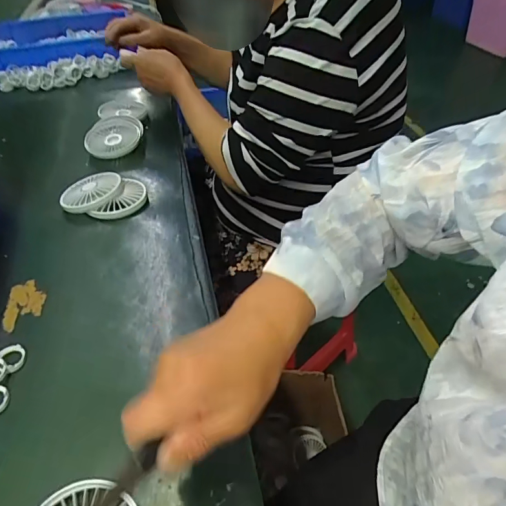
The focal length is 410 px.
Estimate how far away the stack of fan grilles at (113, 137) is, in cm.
64.6
